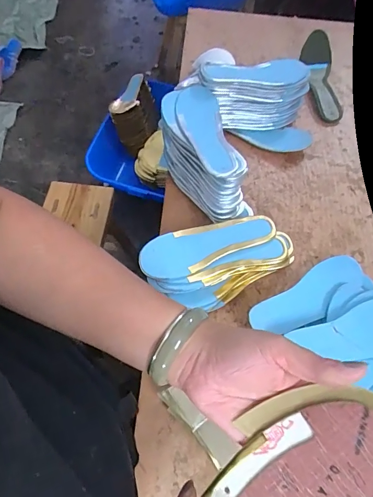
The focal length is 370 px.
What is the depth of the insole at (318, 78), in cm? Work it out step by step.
Edge pixels: (312, 31), (330, 124)
Real size ~ 23.6 cm
Size in pixels = sqrt((330 - 312)**2 + (124 - 31)**2) = 95 px
Distance from the camera = focal length * real size / size in pixels = 370 * 23.6 / 95 = 91.9 cm
